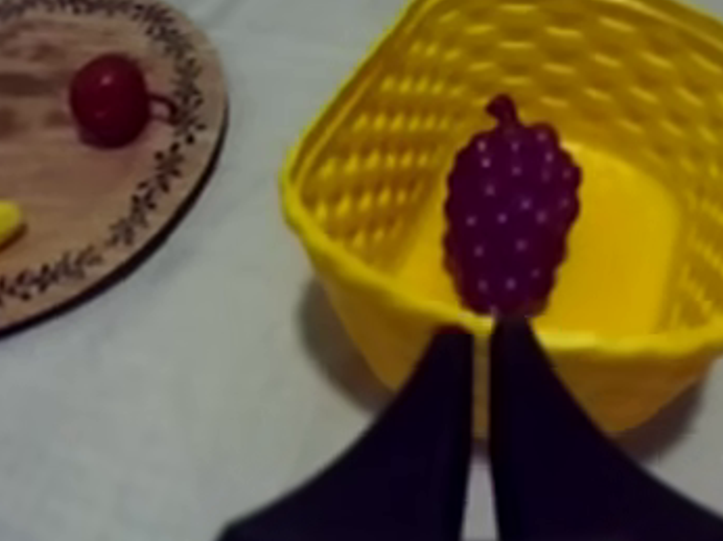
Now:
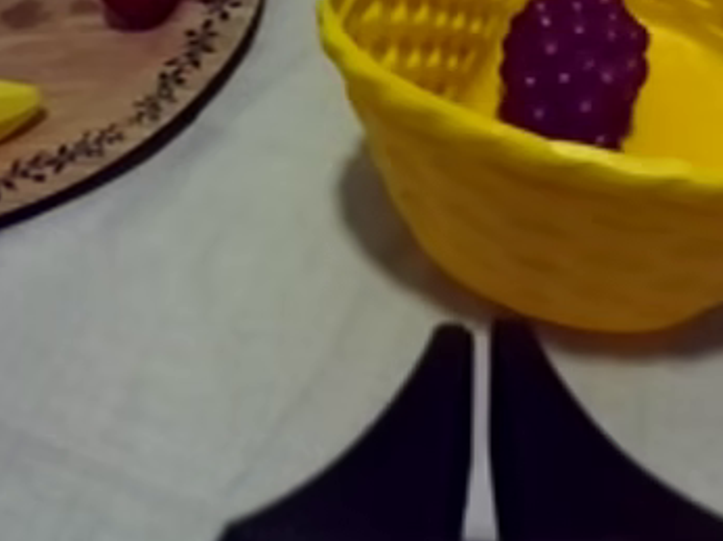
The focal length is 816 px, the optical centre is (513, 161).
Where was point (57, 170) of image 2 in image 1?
[41, 289]
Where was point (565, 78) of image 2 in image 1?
[503, 218]
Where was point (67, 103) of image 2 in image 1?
[46, 220]
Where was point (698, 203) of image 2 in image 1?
[611, 365]
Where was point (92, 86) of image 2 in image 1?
[70, 204]
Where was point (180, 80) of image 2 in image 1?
[152, 204]
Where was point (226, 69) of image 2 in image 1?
[194, 193]
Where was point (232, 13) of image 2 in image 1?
[198, 137]
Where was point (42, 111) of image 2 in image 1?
[23, 227]
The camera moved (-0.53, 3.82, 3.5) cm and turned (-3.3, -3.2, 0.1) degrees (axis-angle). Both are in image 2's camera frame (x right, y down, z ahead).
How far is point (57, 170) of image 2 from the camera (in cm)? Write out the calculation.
Same point in image 1: (41, 289)
Lens distortion: too large to triangulate
Estimated depth ~ 31.8 cm
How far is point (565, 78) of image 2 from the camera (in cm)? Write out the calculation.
Same point in image 1: (503, 218)
Lens distortion: small
With the camera's turn undone = (503, 218) rotated by (3.3, 3.2, -0.1) degrees = (549, 171)
Shift in y = 171 - 78 = 93 px
Pixels from centre = 171 - 161 = 10 px
Depth = (focal length * move down - pixels from centre * move ahead) / shift = (816 * 3.82 - 10 * 3.5) / 93 = (3117.12 - 35) / 93 = 3082.12 / 93 = 33.1 cm
